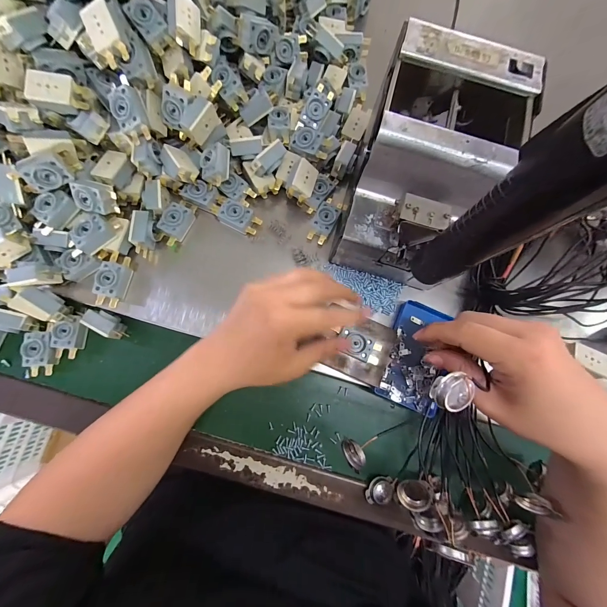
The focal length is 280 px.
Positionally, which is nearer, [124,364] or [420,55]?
[420,55]

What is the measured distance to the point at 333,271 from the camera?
33.7cm

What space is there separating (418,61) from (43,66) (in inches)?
13.39

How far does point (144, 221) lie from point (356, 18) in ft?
1.399

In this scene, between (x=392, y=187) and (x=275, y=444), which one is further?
(x=275, y=444)

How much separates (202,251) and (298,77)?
23.8 cm

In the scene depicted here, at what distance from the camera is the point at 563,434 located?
0.618ft

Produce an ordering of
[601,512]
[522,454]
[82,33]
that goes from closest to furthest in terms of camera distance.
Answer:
1. [601,512]
2. [82,33]
3. [522,454]

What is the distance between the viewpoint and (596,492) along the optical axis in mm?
200

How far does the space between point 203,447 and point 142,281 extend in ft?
0.661

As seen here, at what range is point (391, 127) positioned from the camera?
21.3 centimetres

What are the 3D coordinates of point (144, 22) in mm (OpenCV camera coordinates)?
(-156, -276, 274)

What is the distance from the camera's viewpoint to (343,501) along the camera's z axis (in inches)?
12.25

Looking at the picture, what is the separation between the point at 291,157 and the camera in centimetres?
34.0

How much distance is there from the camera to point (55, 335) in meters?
0.313

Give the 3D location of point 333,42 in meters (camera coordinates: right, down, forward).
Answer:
(0.037, -0.320, 0.343)

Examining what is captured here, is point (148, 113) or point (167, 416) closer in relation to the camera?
point (167, 416)

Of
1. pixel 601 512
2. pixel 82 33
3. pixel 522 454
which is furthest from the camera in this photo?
pixel 522 454

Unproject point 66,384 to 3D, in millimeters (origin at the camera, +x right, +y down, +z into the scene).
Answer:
(-276, 94, 326)

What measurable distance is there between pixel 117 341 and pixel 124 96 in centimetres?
25.9

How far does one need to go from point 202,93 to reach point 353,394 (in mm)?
381

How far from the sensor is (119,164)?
0.997ft

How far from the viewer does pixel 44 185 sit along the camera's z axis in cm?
28.5
